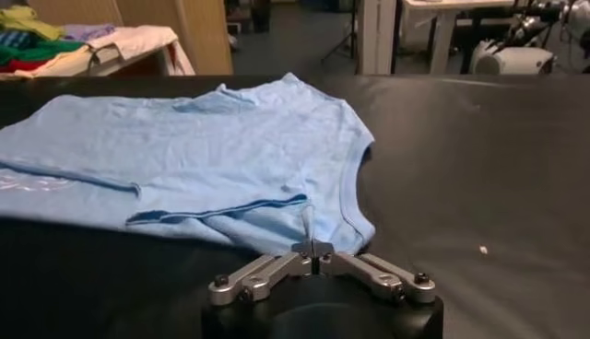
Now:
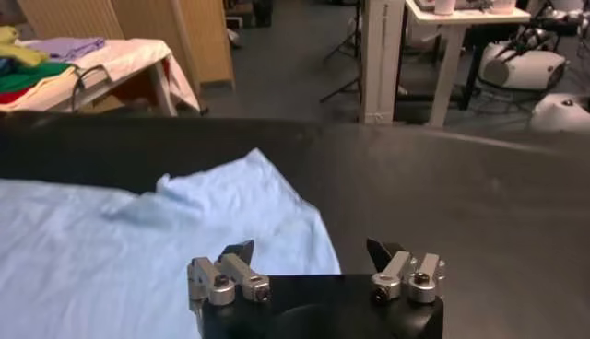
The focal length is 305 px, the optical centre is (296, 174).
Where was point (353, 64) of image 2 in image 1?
[350, 64]
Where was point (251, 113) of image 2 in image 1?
hidden
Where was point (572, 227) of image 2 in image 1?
[542, 132]
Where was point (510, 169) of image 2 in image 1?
[491, 99]
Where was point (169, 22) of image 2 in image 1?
[173, 21]
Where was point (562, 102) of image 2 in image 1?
hidden
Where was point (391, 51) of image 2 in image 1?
[385, 35]
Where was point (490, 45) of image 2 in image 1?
[481, 43]
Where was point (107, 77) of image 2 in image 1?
[119, 56]
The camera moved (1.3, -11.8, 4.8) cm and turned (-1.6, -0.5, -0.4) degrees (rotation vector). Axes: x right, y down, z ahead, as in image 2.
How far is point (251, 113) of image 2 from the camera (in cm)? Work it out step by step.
In image 1: hidden, so can't triangulate
Depth by eye ≈ 237.8 cm
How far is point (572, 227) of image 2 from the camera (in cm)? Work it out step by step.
In image 1: (542, 132)
Lens distortion: small
Without the rotation = (542, 132) rotated by (1.6, 0.5, 0.4) degrees = (548, 125)
Disparity in y = 125 − 227 = -102 px
Pixels from centre = 125 − 174 = -49 px
Depth = (focal length × move down − pixels from centre × move ahead) / disparity = (305 × (-11.8) − (-49) × 4.8) / (-102) = (-3599 − (-235.2)) / (-102) = -3363.8 / (-102) = 33.0 cm
